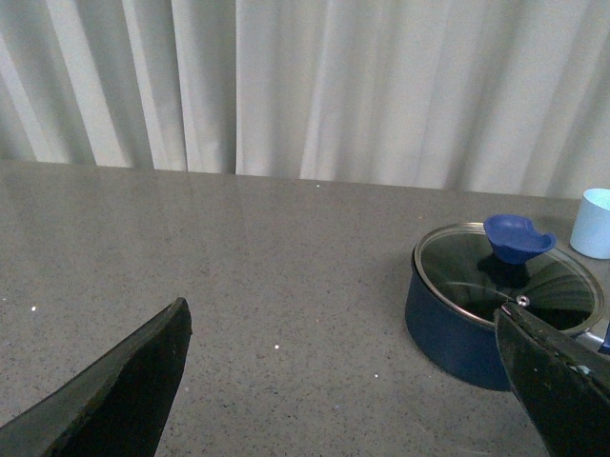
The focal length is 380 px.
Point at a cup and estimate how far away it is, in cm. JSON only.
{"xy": [589, 240], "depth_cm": 53.9}
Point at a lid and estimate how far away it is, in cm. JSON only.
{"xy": [559, 283], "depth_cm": 37.4}
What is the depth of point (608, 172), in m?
0.681
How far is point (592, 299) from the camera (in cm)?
34.5
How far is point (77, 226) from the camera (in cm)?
60.0
